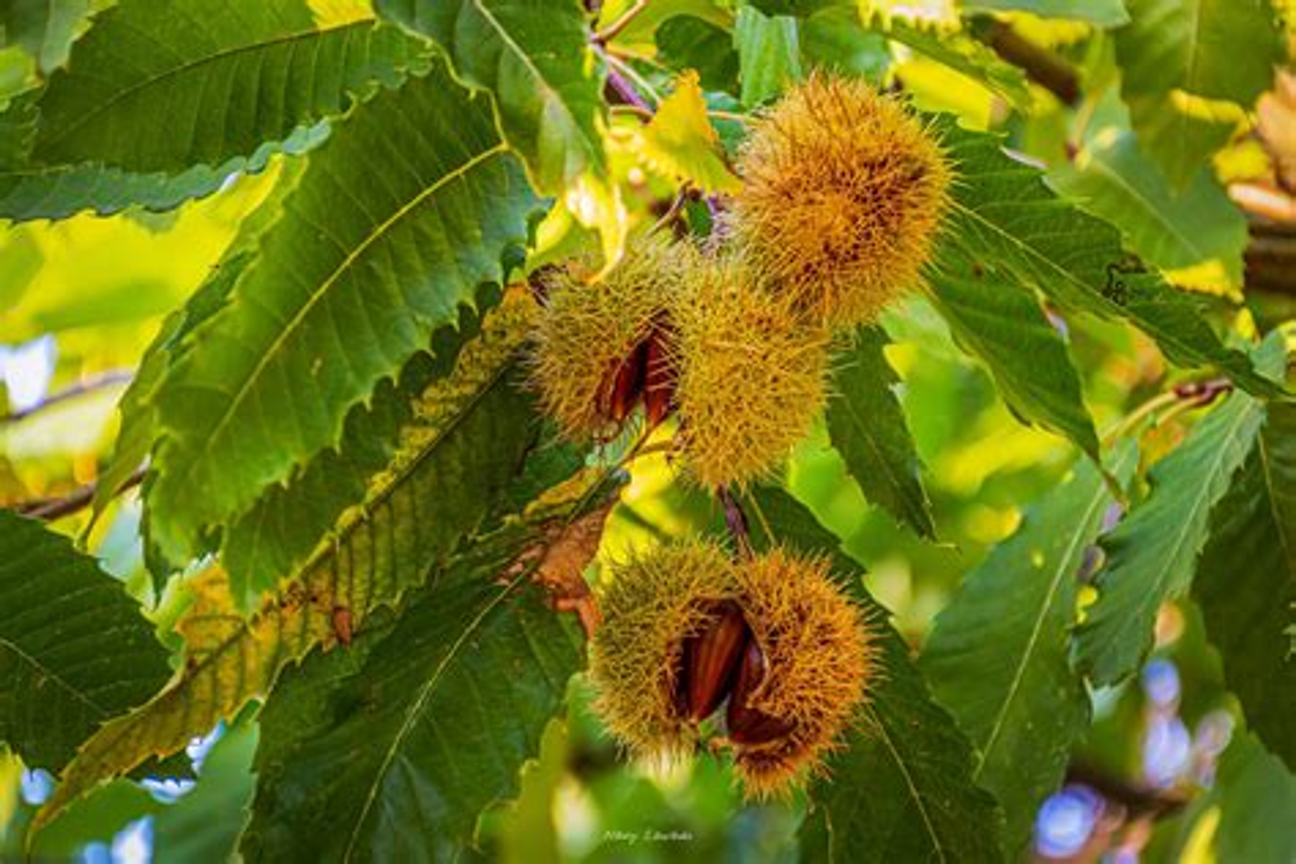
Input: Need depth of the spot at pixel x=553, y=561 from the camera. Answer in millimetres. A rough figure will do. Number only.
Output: 705
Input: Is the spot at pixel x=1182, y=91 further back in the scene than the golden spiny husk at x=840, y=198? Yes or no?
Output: Yes
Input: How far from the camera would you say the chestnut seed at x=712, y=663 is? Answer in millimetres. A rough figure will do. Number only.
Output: 670
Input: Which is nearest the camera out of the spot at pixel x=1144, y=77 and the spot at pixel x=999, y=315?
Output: spot at pixel x=999, y=315
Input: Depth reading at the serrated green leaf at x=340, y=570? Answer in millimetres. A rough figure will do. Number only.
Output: 696
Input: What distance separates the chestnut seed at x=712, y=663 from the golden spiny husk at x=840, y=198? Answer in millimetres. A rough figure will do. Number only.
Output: 108
